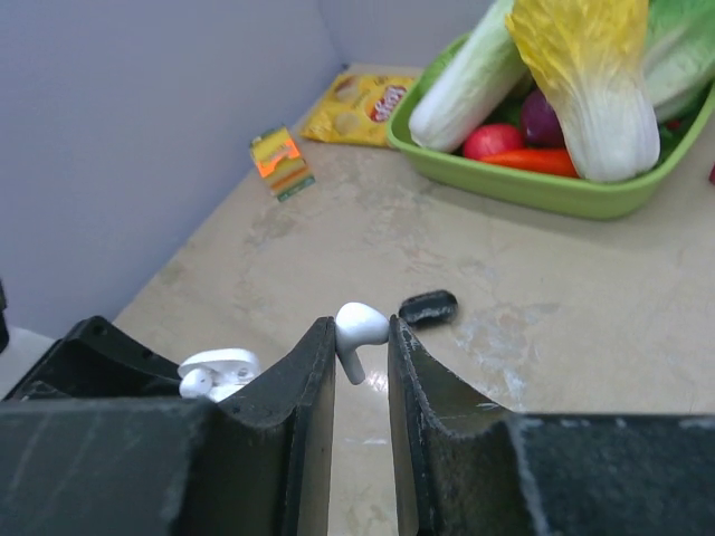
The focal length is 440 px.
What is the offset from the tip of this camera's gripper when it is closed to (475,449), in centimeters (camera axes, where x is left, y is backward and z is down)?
(-1.2, 10.9, -0.2)

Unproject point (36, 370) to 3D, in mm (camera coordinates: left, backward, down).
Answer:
(184, -241, 53)

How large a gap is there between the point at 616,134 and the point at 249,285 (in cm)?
48.3

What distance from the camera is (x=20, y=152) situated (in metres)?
0.560

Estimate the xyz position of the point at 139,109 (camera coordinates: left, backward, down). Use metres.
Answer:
(0.340, -0.651, -0.247)

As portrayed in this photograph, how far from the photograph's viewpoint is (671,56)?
0.423 metres

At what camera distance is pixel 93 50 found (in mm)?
585

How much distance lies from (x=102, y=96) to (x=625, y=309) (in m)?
0.712

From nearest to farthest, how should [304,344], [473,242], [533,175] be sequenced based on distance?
1. [304,344]
2. [533,175]
3. [473,242]

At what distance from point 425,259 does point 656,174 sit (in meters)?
0.257

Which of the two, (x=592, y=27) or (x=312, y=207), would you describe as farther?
(x=312, y=207)

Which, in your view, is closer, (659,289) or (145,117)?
(659,289)

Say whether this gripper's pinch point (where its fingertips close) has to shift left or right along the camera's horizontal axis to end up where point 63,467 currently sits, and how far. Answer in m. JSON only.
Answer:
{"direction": "left", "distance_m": 0.020}

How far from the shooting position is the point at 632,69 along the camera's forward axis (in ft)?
1.265

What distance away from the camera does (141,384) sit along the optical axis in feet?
0.887

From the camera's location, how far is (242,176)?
0.820 metres

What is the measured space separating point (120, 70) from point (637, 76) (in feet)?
2.112

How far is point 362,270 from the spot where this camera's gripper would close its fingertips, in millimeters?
426

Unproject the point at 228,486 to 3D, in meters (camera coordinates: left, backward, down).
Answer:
(0.013, -0.041, 0.020)

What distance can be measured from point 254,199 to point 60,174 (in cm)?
27.4

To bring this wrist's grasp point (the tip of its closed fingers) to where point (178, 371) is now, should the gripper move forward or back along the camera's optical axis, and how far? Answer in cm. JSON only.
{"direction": "forward", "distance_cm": 11.1}

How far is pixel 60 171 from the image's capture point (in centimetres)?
60.0

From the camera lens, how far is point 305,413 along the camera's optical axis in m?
0.070

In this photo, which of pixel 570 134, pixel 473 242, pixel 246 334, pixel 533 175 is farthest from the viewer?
pixel 246 334

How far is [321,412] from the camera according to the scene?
3.32 inches

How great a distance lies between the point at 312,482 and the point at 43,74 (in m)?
0.691

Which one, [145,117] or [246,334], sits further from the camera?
[145,117]
